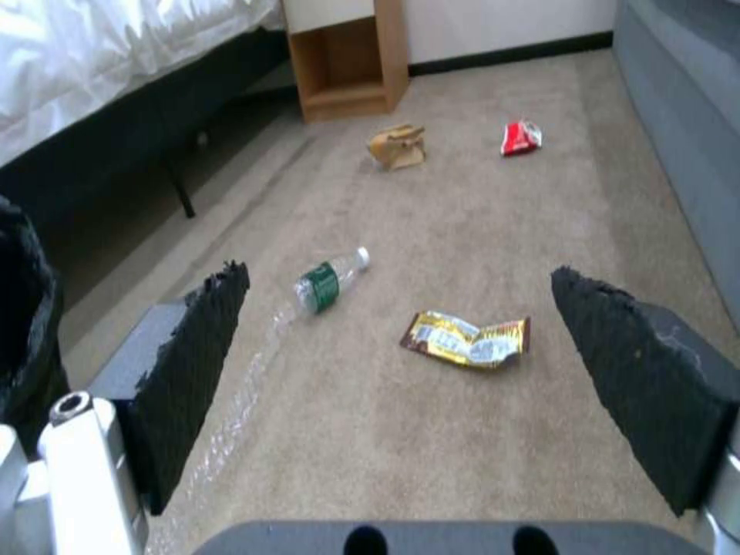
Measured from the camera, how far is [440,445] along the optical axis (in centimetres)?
51.5

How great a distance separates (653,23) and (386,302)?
83.6 centimetres

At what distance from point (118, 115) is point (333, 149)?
2.175ft

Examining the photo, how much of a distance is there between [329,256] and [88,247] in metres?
0.909

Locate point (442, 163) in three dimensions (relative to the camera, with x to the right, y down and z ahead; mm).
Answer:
(213, -257, 1112)

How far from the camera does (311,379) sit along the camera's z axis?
64.5 centimetres

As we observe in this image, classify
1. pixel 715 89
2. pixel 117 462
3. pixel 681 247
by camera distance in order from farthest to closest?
pixel 681 247 > pixel 715 89 > pixel 117 462

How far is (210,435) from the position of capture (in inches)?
23.85

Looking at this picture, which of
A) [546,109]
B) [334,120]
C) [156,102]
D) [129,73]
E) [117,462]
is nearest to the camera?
[117,462]

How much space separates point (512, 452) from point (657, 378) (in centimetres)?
45.0

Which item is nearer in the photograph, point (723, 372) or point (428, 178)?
point (723, 372)

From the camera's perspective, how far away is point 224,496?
0.528 metres

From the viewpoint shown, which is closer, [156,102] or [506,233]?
[506,233]

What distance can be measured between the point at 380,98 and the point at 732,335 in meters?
1.255

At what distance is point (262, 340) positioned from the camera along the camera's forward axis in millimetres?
738

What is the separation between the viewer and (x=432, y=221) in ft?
2.980

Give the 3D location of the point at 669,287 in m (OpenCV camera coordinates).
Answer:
(0.496, 0.011, 0.618)

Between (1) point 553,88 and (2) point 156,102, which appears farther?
(1) point 553,88

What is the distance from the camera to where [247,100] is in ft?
7.143

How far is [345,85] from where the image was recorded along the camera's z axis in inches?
65.17

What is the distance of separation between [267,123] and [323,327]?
1304mm

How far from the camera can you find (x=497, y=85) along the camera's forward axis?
58.83 inches

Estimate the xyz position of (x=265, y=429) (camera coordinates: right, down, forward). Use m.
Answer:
(-0.168, 0.180, 0.592)
